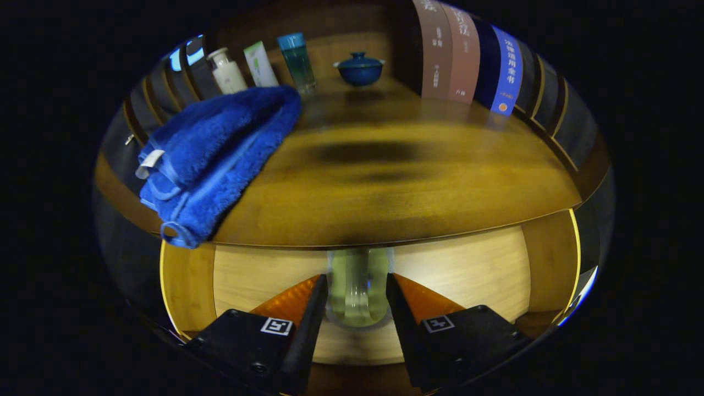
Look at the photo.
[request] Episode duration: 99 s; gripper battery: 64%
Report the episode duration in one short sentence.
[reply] The episode duration is 99 s.
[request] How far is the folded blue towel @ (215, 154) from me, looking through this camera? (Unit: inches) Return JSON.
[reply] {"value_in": 3.9}
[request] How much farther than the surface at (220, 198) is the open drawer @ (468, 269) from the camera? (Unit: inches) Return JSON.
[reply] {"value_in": 3.4}
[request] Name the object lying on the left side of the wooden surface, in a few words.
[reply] A blue fluffy towel
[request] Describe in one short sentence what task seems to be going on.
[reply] The gripper seems to be placing a clear cup into an open drawer or taking it out.
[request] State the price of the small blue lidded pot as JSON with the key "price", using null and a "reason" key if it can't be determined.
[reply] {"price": null, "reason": "The photo doesn't show what the pot cost."}
